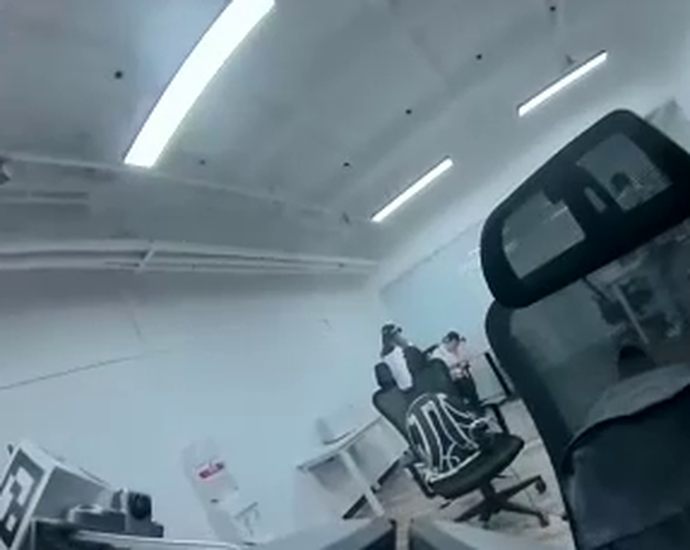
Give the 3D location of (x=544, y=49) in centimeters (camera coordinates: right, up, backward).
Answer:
(228.7, 290.5, -386.5)

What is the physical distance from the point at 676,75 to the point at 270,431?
6234 mm

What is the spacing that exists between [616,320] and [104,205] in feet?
12.142

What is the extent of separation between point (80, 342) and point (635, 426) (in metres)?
3.248

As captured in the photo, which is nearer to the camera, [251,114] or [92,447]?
[92,447]

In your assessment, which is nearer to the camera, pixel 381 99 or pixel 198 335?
pixel 198 335

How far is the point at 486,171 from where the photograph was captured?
5.130 metres

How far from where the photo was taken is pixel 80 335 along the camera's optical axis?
2.557m

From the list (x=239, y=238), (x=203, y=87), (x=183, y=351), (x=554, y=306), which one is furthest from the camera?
(x=239, y=238)

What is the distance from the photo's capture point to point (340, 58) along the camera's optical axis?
3.327 metres

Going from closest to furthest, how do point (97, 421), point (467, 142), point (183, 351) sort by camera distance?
point (97, 421) → point (183, 351) → point (467, 142)

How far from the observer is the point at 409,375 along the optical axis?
207.5 cm

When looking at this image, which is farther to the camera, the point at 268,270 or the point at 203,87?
the point at 268,270

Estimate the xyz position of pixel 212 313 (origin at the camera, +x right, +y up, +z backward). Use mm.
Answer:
(-1305, -349, -3572)

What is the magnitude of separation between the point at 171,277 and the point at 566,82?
457.0 centimetres

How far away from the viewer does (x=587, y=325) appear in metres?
0.474

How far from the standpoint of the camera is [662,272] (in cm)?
37.9

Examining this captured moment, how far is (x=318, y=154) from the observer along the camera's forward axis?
175.14 inches

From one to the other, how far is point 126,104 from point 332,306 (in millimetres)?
3287

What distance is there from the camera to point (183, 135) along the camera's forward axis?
330.7cm

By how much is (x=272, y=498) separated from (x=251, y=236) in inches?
107.66

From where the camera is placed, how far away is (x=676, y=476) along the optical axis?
8.67 inches

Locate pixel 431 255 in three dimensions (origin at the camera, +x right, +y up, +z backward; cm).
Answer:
(128.1, 31.1, -539.7)
